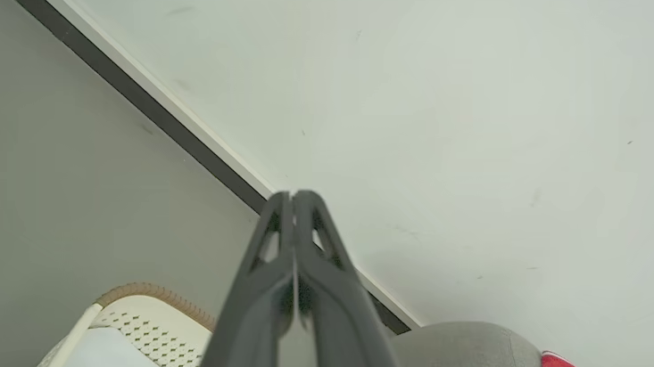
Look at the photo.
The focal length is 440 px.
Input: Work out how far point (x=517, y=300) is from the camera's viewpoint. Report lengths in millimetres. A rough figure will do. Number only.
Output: 976
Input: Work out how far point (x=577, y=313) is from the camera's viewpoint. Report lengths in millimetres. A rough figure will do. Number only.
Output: 985
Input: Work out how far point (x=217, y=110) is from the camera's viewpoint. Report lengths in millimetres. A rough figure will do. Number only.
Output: 744
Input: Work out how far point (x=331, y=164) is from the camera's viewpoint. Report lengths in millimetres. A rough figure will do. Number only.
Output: 798
